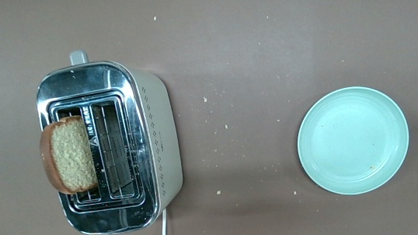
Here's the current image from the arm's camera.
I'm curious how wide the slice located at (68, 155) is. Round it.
7 centimetres

